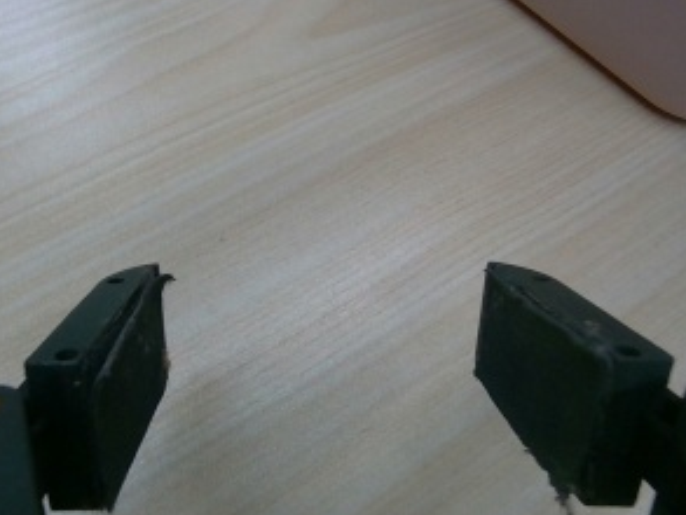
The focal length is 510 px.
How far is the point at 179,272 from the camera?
13.3 centimetres

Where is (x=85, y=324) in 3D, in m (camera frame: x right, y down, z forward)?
(-0.038, 0.010, 0.071)

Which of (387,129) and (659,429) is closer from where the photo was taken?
(659,429)

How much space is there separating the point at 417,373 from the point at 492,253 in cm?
4.1

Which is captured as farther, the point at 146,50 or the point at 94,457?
the point at 146,50

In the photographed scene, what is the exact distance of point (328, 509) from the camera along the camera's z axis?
11.2cm

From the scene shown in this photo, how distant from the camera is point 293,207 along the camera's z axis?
5.77 inches

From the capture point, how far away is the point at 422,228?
0.15m

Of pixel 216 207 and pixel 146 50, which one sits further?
pixel 146 50

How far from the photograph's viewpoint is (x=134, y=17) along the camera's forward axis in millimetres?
177

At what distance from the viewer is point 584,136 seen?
17.0cm

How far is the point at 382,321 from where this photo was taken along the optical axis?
13.3 centimetres

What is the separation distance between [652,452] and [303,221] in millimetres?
97

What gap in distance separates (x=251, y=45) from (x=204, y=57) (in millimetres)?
17

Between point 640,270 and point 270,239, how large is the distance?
102 mm

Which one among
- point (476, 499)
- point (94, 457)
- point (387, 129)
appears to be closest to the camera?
point (94, 457)

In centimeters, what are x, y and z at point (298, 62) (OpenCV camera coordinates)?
(-1.6, -6.7, 17.4)

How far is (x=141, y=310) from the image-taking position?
0.08 meters

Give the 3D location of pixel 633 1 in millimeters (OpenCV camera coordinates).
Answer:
(94, -84, 178)

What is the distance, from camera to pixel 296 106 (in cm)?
16.4

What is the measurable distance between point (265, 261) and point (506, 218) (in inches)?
2.77

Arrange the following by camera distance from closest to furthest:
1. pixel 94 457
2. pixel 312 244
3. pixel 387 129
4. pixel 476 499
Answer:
1. pixel 94 457
2. pixel 476 499
3. pixel 312 244
4. pixel 387 129

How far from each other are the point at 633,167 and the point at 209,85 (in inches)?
5.34
